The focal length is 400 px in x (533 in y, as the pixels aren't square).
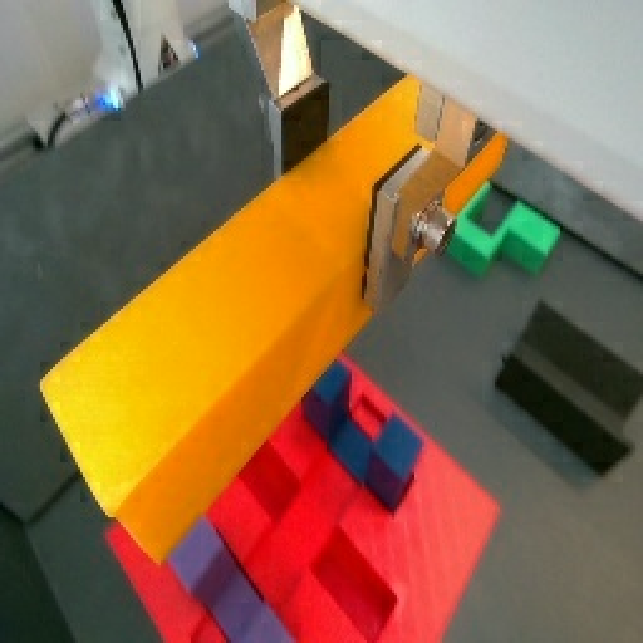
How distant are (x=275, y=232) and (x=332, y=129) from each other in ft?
1.509

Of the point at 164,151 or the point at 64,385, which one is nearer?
the point at 64,385

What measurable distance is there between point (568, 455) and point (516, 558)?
10.6 cm

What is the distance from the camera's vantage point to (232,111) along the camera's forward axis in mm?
472

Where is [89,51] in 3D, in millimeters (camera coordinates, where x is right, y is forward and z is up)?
(-472, 817, 430)

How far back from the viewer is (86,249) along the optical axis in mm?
391

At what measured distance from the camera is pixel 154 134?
42.1 centimetres

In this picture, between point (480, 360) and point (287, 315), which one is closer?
point (287, 315)

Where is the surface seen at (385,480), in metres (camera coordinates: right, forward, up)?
(0.055, 0.299, -0.089)

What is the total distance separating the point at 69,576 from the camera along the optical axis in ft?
1.155

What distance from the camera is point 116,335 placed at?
0.388 feet

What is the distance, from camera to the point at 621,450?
1.173ft

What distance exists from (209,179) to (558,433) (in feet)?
1.423

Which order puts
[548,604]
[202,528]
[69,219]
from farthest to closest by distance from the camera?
[69,219] → [548,604] → [202,528]

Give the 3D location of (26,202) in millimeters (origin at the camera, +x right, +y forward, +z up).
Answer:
(-263, 356, 84)

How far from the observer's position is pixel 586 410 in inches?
14.37

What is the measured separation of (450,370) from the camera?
17.49 inches

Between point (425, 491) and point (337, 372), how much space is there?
0.350 feet

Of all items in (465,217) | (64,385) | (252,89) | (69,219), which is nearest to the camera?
(64,385)

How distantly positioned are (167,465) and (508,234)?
51.2 centimetres

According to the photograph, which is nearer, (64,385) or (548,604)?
(64,385)

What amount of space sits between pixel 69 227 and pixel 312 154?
32.7 centimetres

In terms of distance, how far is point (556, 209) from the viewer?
542 millimetres
